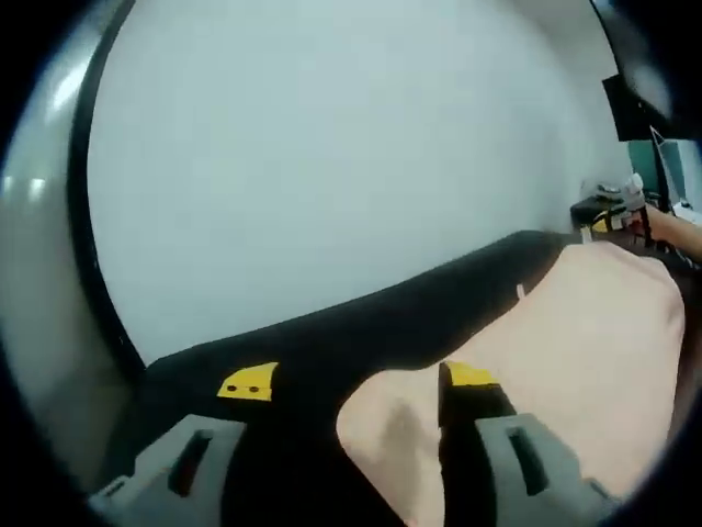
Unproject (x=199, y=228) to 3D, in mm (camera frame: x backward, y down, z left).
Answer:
(-373, -68, 303)

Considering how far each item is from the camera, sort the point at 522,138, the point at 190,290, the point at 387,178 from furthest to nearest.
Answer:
the point at 522,138 → the point at 387,178 → the point at 190,290

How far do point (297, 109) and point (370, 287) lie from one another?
1.374ft

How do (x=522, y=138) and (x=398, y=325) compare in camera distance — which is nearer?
(x=398, y=325)

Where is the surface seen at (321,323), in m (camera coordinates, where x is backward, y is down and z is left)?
(-0.423, 0.110, 0.063)

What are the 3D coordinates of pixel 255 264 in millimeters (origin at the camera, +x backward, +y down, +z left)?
(-427, 0, 197)

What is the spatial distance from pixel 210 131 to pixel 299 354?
1.476 feet

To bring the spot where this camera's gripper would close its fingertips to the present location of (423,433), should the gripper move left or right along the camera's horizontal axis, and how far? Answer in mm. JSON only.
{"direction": "right", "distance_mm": 60}

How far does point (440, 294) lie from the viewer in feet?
1.362

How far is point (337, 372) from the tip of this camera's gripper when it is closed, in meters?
0.174

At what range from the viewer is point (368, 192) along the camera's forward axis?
0.476 metres

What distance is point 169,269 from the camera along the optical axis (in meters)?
0.361

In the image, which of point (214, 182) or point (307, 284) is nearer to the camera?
point (214, 182)

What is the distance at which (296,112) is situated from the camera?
15.35 inches

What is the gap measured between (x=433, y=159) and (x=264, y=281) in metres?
0.482

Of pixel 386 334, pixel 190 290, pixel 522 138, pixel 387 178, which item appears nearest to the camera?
pixel 386 334

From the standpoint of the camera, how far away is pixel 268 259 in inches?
17.12

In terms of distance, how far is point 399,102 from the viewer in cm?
45.4

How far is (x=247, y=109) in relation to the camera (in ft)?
1.162

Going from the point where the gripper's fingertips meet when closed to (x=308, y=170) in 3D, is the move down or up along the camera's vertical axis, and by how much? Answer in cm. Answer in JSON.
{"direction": "up", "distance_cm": 23.4}

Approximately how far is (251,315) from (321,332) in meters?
0.166

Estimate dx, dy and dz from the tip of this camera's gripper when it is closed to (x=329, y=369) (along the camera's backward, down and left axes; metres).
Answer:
(-0.159, 0.088, 0.032)

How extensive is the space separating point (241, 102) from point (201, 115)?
9.0 centimetres

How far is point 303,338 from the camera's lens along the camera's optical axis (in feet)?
1.239

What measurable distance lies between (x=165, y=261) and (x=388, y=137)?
0.549 metres

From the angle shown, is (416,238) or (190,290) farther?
(416,238)

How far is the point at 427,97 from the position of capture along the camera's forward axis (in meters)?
0.472
